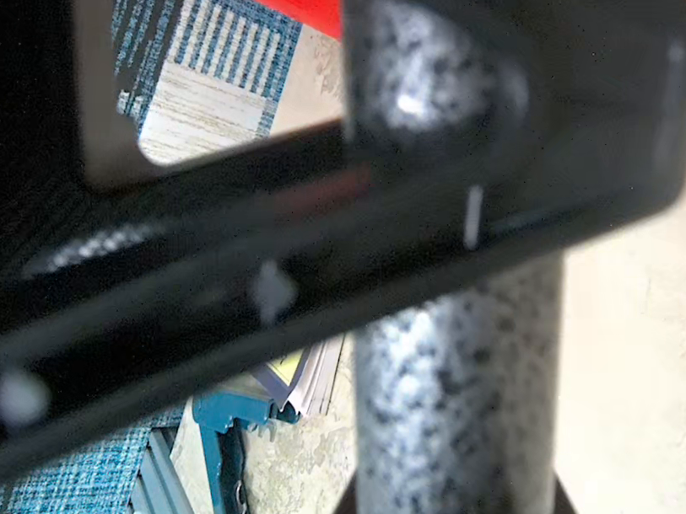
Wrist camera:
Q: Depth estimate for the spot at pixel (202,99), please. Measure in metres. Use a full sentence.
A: The z-distance from the camera to the spot at pixel (202,99) is 0.631 m.
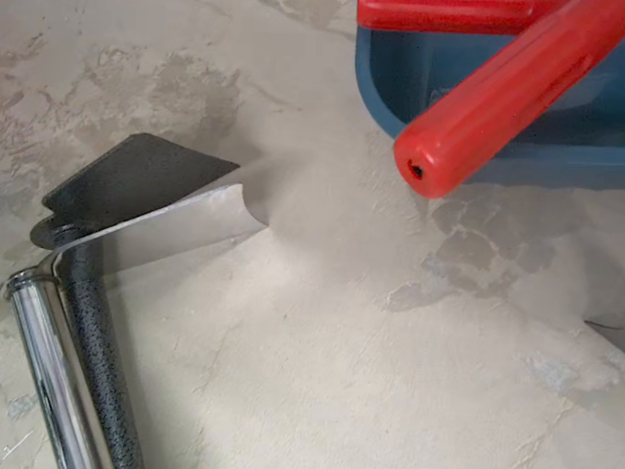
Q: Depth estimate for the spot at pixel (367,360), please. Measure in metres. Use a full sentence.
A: The z-distance from the camera to the spot at pixel (367,360) is 0.271 m.
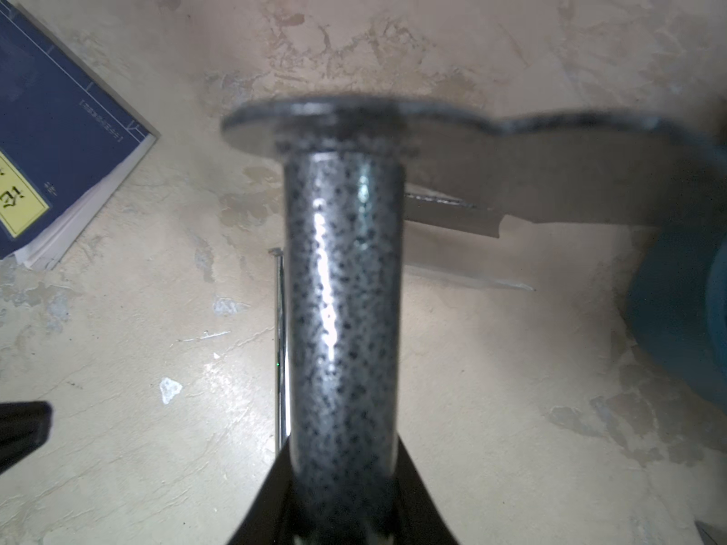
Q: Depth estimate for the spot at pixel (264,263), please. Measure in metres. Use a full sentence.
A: The z-distance from the camera to the spot at pixel (264,263) is 0.228 m.
